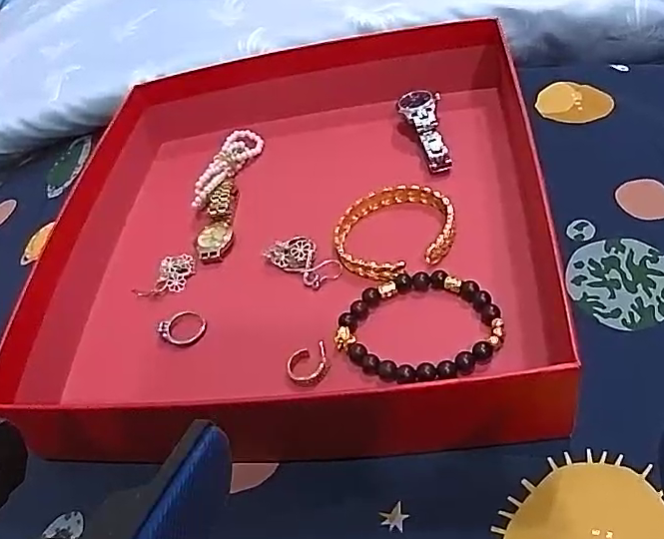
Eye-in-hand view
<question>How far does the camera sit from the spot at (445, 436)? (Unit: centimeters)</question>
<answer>20.7 cm</answer>
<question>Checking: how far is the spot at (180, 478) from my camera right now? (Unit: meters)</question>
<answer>0.094 m</answer>
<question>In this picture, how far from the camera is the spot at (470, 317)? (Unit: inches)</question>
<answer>10.0 in</answer>
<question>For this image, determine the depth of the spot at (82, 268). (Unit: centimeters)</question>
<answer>32.0 cm</answer>
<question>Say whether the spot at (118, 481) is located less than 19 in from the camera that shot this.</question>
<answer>Yes</answer>
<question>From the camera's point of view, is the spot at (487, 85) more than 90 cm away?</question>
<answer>No</answer>
